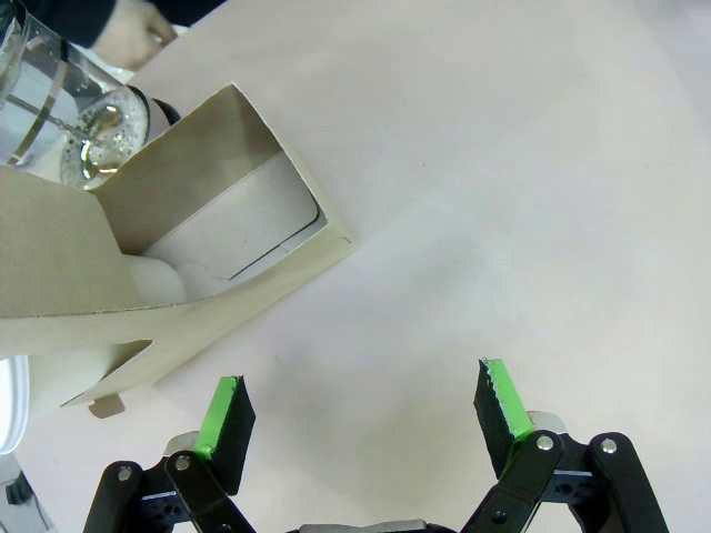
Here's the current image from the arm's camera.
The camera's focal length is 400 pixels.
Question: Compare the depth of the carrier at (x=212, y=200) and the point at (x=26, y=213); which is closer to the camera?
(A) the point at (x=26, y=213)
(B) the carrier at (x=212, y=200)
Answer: A

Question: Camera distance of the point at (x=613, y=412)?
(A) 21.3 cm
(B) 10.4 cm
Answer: A

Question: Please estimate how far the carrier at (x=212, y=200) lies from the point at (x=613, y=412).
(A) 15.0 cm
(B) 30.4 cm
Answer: B

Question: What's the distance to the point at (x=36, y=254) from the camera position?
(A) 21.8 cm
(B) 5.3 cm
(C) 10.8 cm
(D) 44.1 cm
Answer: C

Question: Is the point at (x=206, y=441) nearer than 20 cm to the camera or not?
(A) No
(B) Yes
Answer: B

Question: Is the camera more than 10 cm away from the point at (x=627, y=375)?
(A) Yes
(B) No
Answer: A

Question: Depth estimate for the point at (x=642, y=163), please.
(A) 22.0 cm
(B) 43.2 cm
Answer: A

